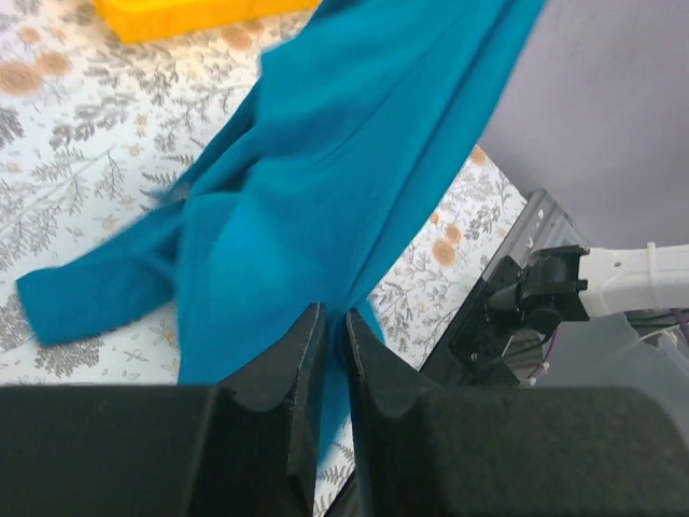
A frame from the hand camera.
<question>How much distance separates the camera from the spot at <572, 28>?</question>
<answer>58 cm.</answer>
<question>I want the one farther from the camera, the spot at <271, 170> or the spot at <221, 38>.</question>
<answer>The spot at <221, 38>.</answer>
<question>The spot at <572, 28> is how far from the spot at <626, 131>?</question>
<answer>17 cm.</answer>
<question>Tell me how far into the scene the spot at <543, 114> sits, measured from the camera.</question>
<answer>67 cm.</answer>
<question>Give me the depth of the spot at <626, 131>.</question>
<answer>62 cm.</answer>
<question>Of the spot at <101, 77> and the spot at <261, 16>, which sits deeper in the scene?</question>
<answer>The spot at <261, 16>.</answer>
